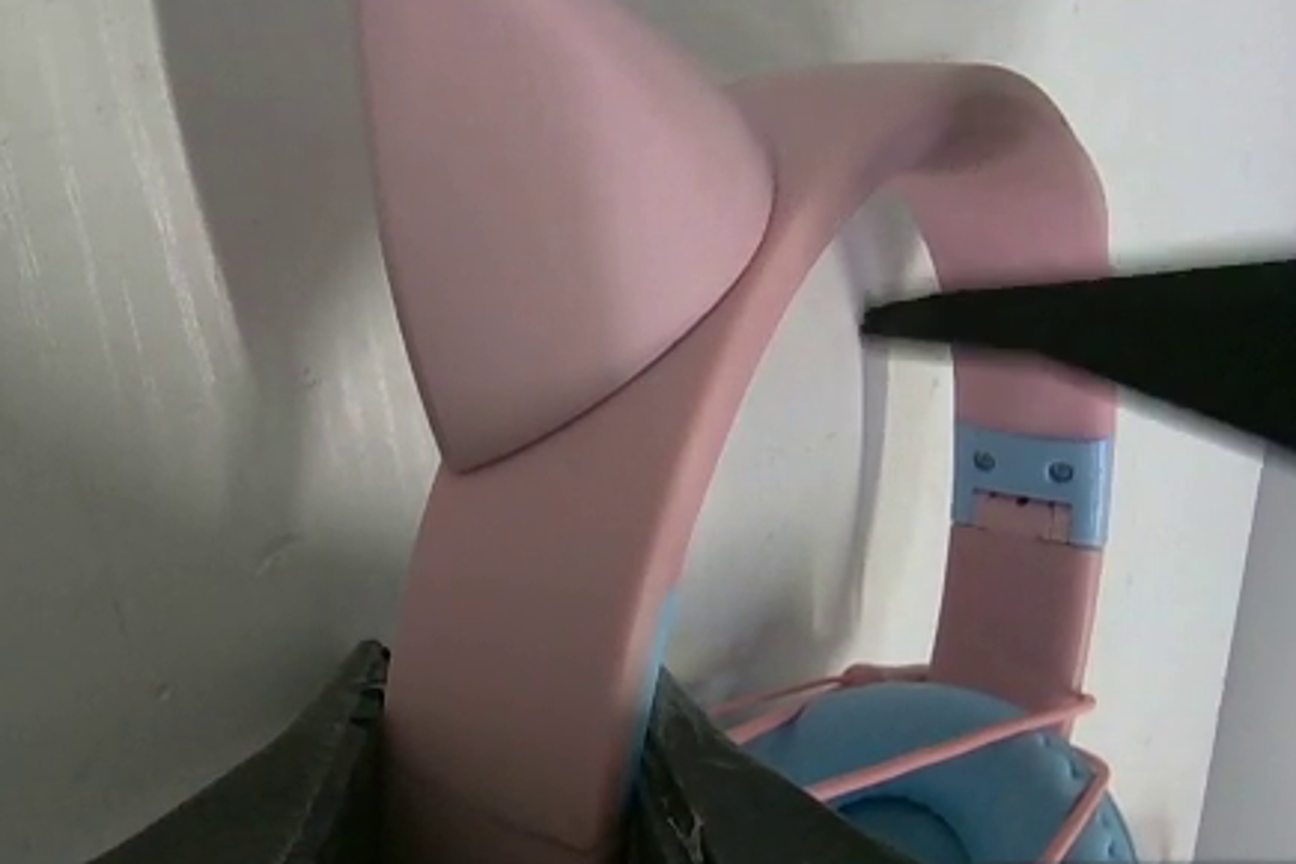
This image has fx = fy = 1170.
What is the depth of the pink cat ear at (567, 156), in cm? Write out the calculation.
Real size ≈ 3.6 cm
Edges: (375, 179), (751, 135)
Size in the image = √((751 − 375)² + (179 − 135)²) = 379 px
Depth = focal length × real size ÷ size in the image = 1170 × 3.6 ÷ 379 = 11.1 cm
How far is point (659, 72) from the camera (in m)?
0.105
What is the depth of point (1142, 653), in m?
0.433
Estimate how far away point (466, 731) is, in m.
0.112
